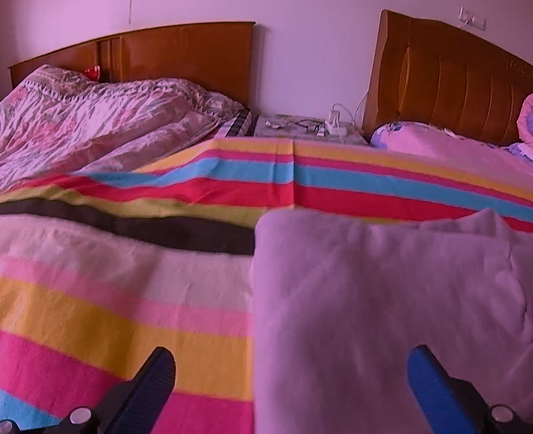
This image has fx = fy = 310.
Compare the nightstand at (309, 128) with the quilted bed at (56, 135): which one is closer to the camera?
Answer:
quilted bed
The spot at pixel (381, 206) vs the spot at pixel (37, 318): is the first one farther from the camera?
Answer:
Yes
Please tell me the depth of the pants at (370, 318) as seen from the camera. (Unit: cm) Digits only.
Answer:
18.2
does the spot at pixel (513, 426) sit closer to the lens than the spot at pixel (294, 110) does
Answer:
Yes
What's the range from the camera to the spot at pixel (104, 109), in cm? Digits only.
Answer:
114.8
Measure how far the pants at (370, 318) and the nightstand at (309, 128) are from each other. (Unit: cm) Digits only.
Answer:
129.1
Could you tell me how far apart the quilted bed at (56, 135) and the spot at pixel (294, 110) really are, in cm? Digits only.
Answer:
115.8
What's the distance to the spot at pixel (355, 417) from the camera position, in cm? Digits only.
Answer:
12.8
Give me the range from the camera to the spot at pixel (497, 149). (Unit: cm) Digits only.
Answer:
125.8
